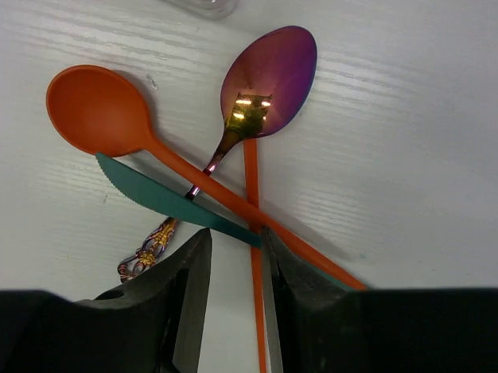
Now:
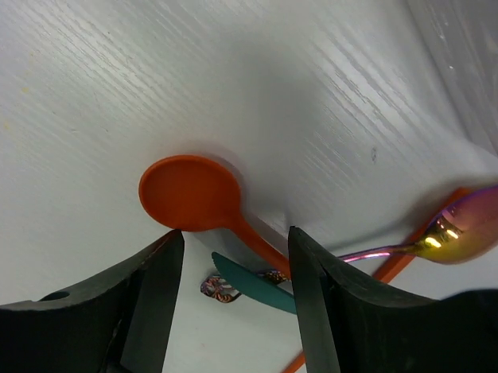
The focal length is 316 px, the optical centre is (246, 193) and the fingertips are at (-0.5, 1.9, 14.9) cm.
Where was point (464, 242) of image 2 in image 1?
[278, 104]
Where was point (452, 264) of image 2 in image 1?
[280, 129]
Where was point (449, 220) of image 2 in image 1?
[251, 94]
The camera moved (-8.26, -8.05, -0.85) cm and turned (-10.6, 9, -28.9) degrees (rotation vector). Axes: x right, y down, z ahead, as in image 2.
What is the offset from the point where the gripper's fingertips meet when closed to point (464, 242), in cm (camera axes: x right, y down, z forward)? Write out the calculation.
In image 1: (278, 104)
Lens distortion: small
Without the rotation = (278, 104) rotated by (10.6, -9, 28.9) degrees = (287, 57)
Shift in y = 57 - 242 = -185 px
Pixels from centre = 57 - 193 = -136 px
Depth = (focal length * move down - pixels from centre * move ahead) / shift = (316 * (-8.05) - (-136) * (-0.85)) / (-185) = (-2543.8 - 115.6) / (-185) = -2659.4 / (-185) = 14.4 cm
Right of the camera ~ 10.1 cm
Down from the camera ~ 2.3 cm
From the fingertips = (right, down, depth) - fingertips = (10.1, 2.3, 14.4) - (-0.5, 1.9, 14.9) = (10.6, 0.4, -0.5) cm
Between the fingers? no
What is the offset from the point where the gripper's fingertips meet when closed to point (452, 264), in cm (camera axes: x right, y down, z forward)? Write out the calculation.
In image 1: (280, 129)
Lens distortion: small
Without the rotation = (280, 129) rotated by (10.6, -9, 28.9) degrees = (275, 82)
Shift in y = 82 - 264 = -182 px
Pixels from centre = 82 - 193 = -111 px
Depth = (focal length * move down - pixels from centre * move ahead) / shift = (316 * (-8.05) - (-111) * (-0.85)) / (-182) = (-2543.8 - 94.35) / (-182) = -2638.15 / (-182) = 14.5 cm
Right of the camera ~ 9.6 cm
Down from the camera ~ 3.3 cm
From the fingertips = (right, down, depth) - fingertips = (9.6, 3.3, 14.5) - (-0.5, 1.9, 14.9) = (10.1, 1.4, -0.4) cm
Between the fingers? no
